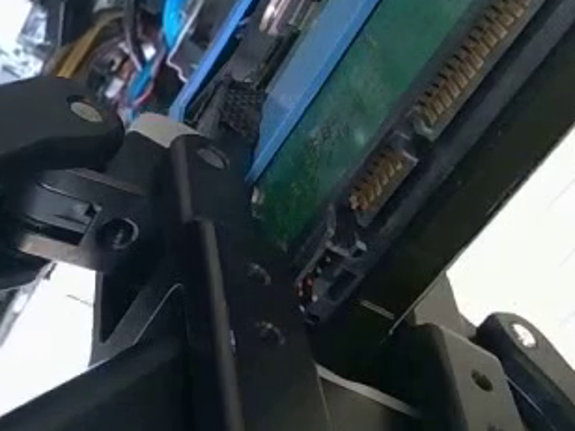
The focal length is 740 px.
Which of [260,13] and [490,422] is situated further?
[260,13]

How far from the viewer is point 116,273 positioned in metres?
0.109

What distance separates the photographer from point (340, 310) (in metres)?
0.107

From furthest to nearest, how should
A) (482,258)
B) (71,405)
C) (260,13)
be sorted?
(482,258), (260,13), (71,405)

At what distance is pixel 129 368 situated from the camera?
0.078 m

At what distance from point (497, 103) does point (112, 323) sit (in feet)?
0.201

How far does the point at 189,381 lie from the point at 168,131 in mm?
53

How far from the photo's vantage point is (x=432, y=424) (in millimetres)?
91

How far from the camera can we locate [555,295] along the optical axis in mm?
522

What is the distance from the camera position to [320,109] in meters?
0.121

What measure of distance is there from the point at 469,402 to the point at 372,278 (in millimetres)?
22

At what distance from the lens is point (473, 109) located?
3.72 inches

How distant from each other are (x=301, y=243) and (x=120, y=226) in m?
0.027

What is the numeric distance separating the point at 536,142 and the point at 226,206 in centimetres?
4.1

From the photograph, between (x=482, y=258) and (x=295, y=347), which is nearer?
(x=295, y=347)

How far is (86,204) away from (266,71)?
57 millimetres

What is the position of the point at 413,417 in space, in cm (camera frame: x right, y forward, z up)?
(1.6, 9.5, -2.5)

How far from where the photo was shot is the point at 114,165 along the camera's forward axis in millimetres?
107

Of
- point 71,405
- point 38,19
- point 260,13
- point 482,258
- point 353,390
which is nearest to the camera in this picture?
point 71,405

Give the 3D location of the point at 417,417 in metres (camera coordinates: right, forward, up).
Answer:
(0.016, 0.095, -0.025)

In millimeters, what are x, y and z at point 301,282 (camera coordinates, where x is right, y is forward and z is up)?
(2, 108, -10)

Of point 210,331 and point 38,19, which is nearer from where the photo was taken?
point 210,331

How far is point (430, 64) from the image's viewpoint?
9.8cm
